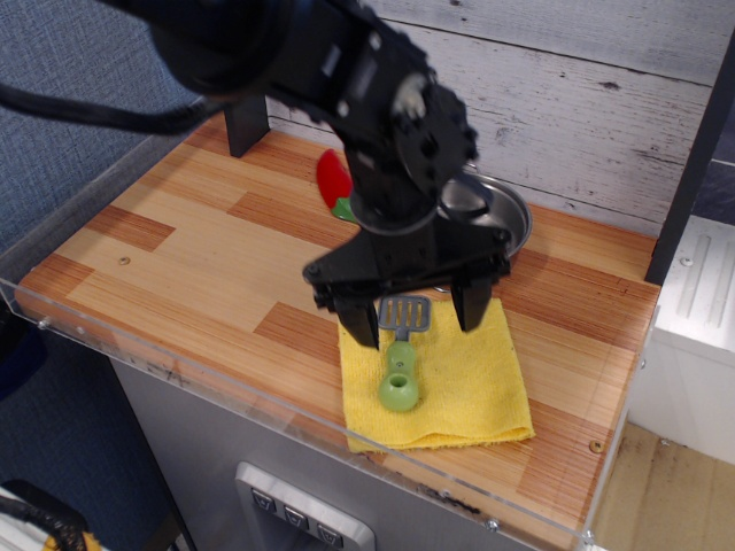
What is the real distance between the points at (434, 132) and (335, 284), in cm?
11.5
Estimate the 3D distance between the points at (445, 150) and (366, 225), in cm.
4.7
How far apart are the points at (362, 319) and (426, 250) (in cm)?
5.8
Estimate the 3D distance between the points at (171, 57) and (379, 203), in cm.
12.8
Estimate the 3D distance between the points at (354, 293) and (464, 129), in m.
0.11
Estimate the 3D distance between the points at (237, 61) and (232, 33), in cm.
0.7
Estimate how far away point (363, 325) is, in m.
0.36
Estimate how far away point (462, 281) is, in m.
0.35
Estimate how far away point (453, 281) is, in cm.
35.7
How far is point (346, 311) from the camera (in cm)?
35.0
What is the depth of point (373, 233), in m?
0.30
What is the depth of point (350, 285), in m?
0.35
